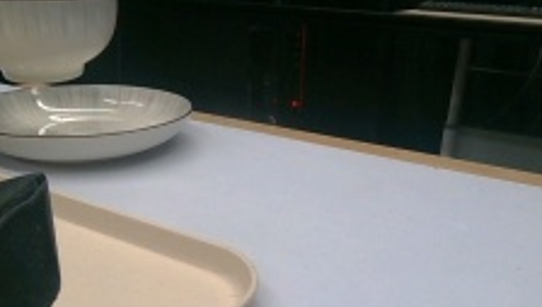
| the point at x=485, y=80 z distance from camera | 1.7 m |
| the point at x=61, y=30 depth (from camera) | 0.4 m |
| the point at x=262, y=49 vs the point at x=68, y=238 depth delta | 1.2 m |
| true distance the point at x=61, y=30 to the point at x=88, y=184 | 0.1 m |
